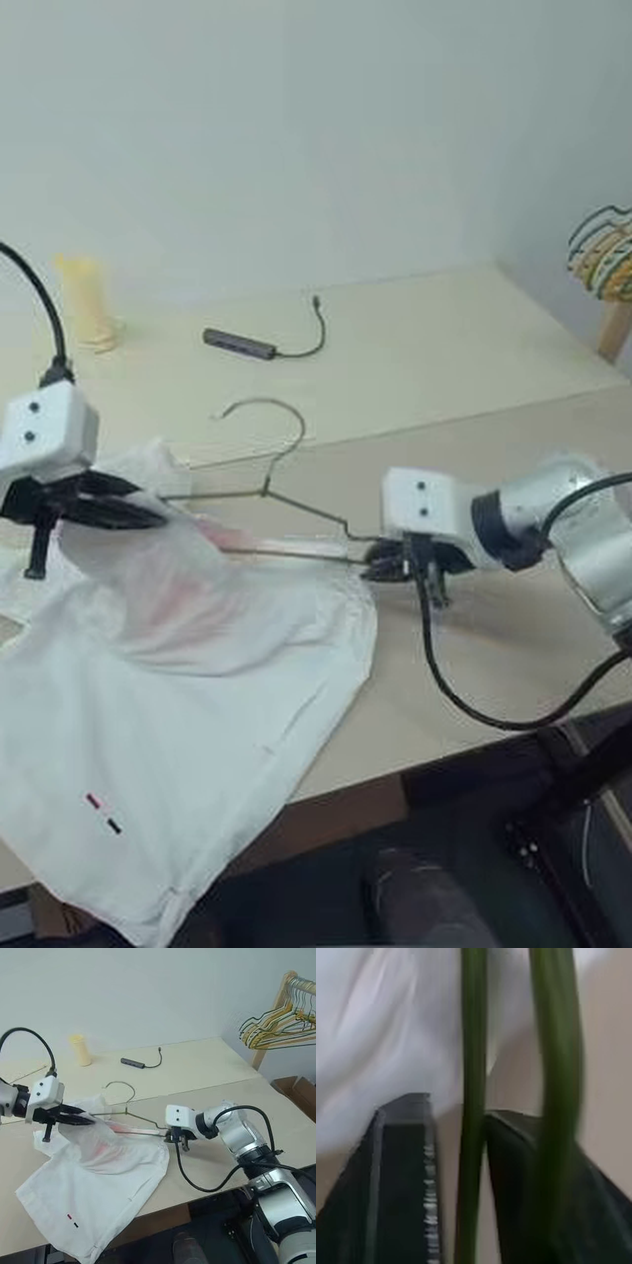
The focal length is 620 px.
Relative to the camera, is point (425,1124) farther off than point (380,997)?
No
Which is nearer to us in this shot, point (393,953) or point (421,1202)?
Point (421,1202)
Find the distance between point (352,1019) and the camera. Roughly is fine.
109 millimeters
